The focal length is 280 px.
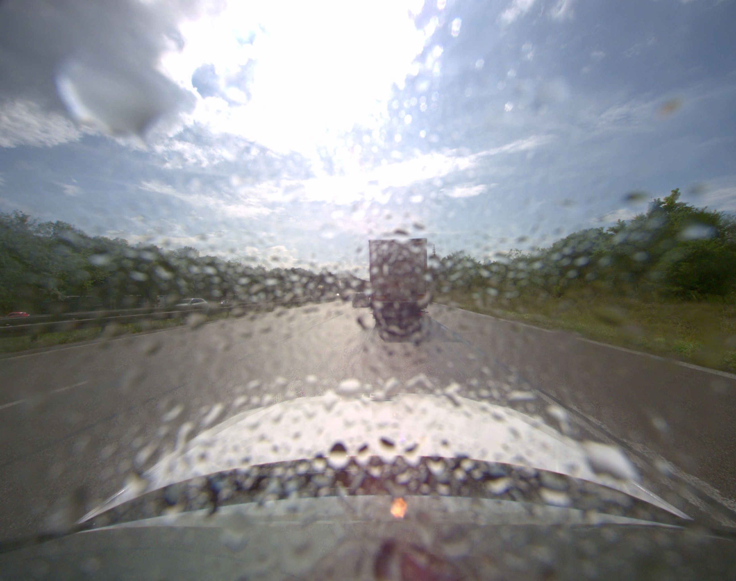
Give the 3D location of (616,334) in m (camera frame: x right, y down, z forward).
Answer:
(7.09, 1.33, 8.05)

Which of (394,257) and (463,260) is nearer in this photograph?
(394,257)

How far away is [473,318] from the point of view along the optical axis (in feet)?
48.7

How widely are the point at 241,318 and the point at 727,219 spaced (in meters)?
26.6

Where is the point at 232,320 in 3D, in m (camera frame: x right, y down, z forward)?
(-8.28, 1.81, 16.19)

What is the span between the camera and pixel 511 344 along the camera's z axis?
7593 mm

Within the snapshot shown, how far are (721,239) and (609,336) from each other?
12.1 metres

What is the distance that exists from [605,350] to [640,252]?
1348cm

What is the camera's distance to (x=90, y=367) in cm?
585

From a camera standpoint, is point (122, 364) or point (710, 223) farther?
point (710, 223)

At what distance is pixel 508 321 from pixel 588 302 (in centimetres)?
906

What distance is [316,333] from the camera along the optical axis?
10373mm

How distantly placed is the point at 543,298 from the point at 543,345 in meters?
19.1

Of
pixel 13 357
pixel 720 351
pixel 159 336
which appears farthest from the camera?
pixel 159 336

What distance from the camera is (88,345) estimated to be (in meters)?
8.47

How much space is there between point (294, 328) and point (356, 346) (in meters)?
4.79

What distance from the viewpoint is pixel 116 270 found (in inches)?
1699

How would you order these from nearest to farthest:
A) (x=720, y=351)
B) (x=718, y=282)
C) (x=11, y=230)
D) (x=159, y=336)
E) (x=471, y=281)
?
(x=720, y=351), (x=159, y=336), (x=718, y=282), (x=11, y=230), (x=471, y=281)

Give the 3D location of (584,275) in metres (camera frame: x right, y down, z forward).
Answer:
(16.45, -1.02, 21.44)

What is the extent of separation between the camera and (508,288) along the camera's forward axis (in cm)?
3280

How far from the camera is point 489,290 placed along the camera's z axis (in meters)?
39.0

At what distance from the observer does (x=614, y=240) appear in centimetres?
1841

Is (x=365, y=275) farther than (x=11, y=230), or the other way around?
(x=11, y=230)
